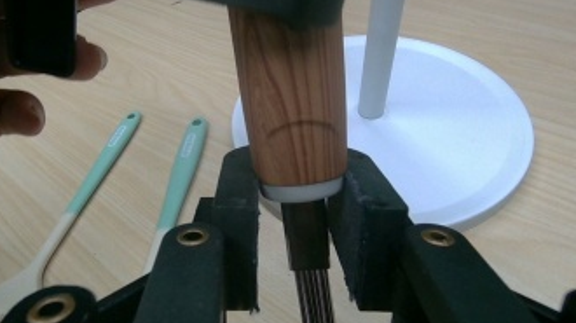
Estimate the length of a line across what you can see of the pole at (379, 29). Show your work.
Real size ~ 1.7 cm
Edge pixels: (369, 28), (398, 32)
Size in pixels = sqrt((398 - 369)**2 + (32 - 28)**2) = 29 px
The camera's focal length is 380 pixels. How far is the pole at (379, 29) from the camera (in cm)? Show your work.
Distance from the camera = focal length * real size / size in pixels = 380 * 1.7 / 29 = 22.3 cm
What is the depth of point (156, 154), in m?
0.29
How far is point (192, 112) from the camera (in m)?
0.32
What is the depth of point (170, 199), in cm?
25.3
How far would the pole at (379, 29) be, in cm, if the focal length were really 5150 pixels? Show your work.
Distance from the camera = focal length * real size / size in pixels = 5150 * 1.7 / 29 = 301.9 cm
